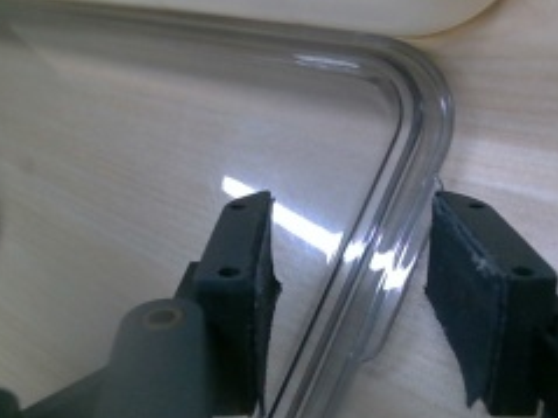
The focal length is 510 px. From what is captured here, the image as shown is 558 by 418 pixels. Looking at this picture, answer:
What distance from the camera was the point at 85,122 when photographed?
181 millimetres

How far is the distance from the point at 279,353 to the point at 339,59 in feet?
0.272

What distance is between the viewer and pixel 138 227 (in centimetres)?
15.0

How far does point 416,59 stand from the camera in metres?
0.134

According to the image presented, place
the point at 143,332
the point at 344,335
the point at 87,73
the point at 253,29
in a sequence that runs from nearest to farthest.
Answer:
the point at 143,332 < the point at 344,335 < the point at 253,29 < the point at 87,73

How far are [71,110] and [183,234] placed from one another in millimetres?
78

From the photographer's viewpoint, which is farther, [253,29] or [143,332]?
[253,29]

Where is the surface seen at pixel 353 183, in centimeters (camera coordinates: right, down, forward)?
(1.9, -0.7, 12.7)

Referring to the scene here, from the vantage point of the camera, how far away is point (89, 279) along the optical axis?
15.0cm

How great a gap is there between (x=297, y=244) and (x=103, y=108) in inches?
3.74

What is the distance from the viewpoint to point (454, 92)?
126 millimetres

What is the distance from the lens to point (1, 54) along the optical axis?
0.224 m

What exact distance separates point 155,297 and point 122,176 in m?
0.045

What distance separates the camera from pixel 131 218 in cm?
15.3

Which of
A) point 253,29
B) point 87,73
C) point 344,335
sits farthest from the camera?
point 87,73

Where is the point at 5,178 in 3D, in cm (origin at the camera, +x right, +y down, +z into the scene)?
(-9.8, -1.1, 18.7)

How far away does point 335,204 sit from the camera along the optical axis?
0.416ft

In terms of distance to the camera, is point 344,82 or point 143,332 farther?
point 344,82

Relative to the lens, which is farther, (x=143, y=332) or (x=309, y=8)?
(x=309, y=8)

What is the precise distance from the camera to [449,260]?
0.084 m

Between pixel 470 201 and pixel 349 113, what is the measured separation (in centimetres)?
5.6

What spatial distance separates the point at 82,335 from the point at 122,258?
0.076ft

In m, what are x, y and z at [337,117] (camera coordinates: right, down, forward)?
(0.016, -0.025, 0.137)
